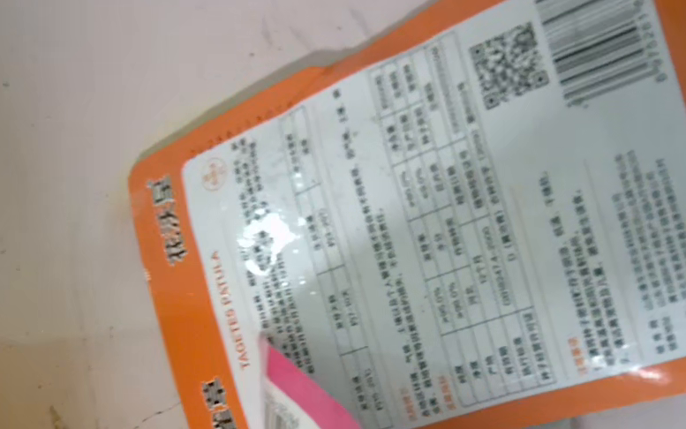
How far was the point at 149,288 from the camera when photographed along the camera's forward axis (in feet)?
0.66

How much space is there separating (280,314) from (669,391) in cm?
10.8

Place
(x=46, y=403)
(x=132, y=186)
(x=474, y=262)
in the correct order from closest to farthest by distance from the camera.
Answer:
(x=474, y=262) → (x=132, y=186) → (x=46, y=403)

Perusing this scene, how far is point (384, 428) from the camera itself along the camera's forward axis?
0.538ft

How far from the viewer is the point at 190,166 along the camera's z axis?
194 mm

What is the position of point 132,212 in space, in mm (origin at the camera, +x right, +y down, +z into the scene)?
(-67, 1, 204)

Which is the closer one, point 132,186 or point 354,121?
point 354,121

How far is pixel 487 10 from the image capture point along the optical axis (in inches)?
6.48

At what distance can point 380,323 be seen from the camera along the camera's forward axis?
0.17 metres

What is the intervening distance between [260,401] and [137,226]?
2.66 inches

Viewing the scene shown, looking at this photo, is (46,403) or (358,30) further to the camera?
(46,403)

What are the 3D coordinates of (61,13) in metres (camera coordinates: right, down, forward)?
(-0.095, -0.061, 0.229)

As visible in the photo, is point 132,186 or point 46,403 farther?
point 46,403

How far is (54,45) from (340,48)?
0.11m

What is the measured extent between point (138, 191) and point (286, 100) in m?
0.06

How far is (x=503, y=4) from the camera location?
0.534 ft

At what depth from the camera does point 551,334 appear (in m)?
0.15

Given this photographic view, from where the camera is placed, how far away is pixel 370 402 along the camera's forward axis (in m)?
0.17

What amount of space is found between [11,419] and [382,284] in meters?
0.17

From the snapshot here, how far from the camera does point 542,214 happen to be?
0.15m

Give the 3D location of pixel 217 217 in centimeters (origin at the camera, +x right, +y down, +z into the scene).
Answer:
(-3.7, 0.3, 18.8)

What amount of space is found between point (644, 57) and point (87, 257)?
189 millimetres

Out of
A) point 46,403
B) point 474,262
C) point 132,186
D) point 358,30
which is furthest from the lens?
point 46,403
